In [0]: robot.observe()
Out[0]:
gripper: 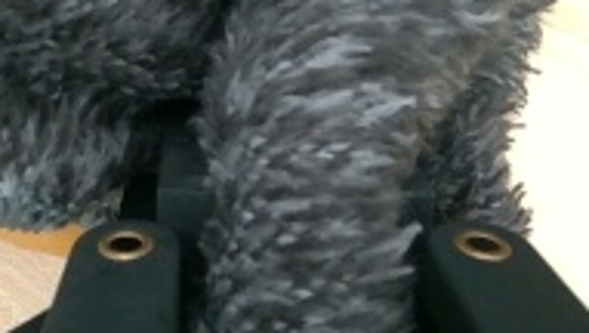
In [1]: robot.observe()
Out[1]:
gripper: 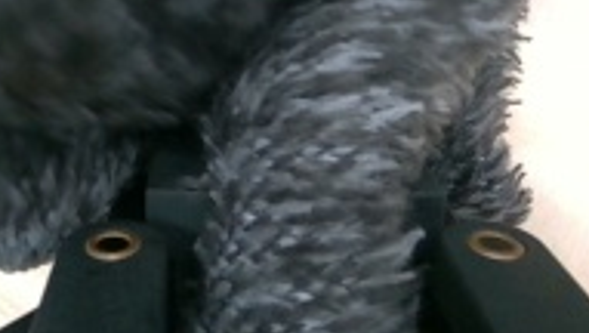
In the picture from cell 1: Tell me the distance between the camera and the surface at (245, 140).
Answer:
Maybe 7.5 centimetres.
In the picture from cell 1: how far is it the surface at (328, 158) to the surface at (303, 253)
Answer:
Approximately 1.0 centimetres.
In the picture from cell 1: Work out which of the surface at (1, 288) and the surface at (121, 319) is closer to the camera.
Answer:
Closer: the surface at (121, 319)
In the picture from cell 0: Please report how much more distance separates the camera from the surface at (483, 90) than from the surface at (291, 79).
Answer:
2.5 centimetres more distance.
